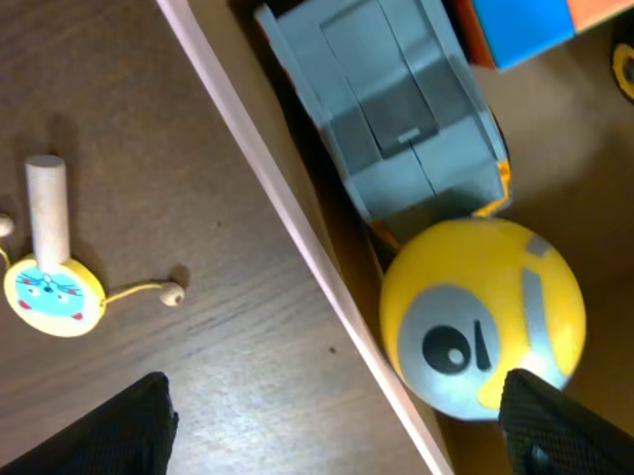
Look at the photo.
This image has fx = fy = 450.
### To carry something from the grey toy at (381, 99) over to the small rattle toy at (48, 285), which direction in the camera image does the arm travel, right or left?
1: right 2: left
2: left

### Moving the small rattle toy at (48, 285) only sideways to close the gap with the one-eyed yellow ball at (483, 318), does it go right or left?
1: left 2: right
2: right

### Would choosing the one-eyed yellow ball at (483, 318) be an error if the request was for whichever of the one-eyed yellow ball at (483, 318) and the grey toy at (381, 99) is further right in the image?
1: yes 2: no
2: no

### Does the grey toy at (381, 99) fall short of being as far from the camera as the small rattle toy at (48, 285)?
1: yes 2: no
1: yes

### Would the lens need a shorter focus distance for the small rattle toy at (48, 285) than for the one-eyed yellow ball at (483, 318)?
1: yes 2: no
2: no

